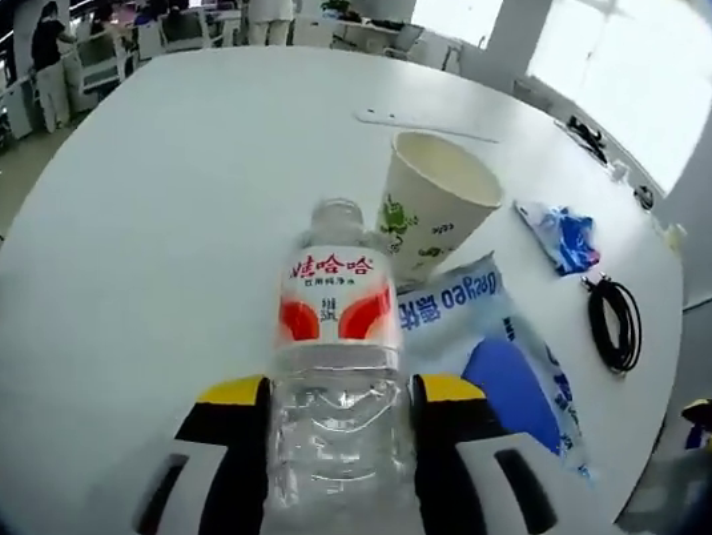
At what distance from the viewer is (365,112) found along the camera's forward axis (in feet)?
1.198

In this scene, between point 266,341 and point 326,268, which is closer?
point 326,268

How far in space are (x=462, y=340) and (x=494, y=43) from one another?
3.501 m

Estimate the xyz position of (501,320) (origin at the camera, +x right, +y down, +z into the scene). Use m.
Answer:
(0.104, 0.038, 0.180)

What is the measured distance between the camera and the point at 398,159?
0.462 ft

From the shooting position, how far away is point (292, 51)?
0.593m

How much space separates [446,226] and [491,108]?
2.414ft

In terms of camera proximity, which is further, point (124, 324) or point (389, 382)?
point (124, 324)

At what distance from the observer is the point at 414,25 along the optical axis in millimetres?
2171

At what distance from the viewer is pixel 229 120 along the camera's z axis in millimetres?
285

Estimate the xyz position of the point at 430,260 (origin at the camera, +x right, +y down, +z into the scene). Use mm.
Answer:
(47, -4, 173)

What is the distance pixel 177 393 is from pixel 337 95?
0.452m

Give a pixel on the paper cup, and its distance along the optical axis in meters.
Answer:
[435, 204], 0.139 meters

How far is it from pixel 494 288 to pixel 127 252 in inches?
10.69

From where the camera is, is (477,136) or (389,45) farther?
(389,45)

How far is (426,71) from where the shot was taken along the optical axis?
0.753 meters

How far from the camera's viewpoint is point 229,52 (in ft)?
1.747

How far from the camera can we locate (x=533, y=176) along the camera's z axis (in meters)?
0.393
